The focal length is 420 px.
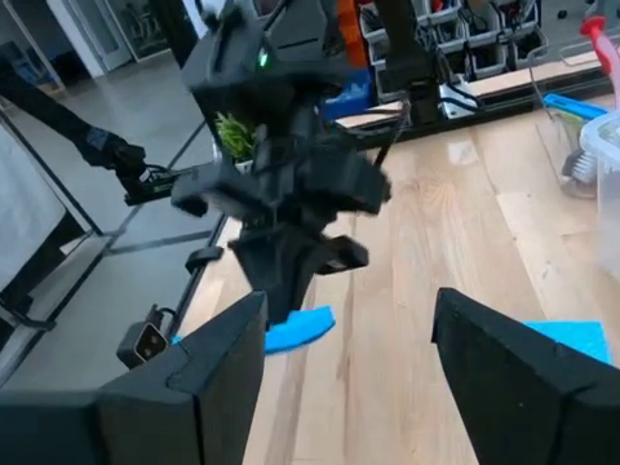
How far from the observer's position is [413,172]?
65.5 cm

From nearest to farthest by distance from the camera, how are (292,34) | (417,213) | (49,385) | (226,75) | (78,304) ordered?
(226,75) < (292,34) < (417,213) < (49,385) < (78,304)

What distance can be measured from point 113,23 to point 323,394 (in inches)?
251.40

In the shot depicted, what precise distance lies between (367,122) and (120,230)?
7.944 ft

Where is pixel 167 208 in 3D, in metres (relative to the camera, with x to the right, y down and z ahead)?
(-0.979, -0.163, 2.845)

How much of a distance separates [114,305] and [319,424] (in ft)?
6.590

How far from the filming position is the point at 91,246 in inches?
107.26

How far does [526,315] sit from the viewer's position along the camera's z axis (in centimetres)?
39.5

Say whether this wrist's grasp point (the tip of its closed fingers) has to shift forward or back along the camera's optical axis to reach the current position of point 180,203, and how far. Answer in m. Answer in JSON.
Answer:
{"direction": "forward", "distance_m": 0.170}

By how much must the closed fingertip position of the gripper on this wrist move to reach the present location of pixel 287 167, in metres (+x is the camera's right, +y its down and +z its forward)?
(-0.027, -0.069, 0.214)

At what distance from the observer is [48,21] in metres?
5.144

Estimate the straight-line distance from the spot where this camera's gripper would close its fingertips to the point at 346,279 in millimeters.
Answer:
408

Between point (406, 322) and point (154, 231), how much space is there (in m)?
2.443

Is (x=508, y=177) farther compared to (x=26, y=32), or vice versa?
(x=26, y=32)

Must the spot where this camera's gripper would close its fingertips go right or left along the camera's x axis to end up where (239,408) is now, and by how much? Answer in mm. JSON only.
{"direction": "left", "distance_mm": 23}

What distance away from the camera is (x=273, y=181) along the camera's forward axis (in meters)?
0.320

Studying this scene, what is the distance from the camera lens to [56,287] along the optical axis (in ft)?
7.944

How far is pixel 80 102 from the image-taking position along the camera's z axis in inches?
202.81

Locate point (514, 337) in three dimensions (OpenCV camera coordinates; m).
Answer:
(0.038, 0.019, 0.077)

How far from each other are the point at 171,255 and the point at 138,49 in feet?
14.953

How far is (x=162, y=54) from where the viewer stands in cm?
600.8

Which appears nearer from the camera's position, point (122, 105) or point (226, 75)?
point (226, 75)

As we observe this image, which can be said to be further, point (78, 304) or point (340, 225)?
point (78, 304)

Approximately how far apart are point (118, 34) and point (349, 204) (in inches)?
251.41

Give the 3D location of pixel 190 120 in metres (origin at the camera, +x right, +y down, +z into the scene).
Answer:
(-1.143, -1.068, 3.967)

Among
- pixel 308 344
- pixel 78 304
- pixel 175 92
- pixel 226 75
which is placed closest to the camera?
pixel 226 75

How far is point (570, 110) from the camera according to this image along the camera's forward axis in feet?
1.748
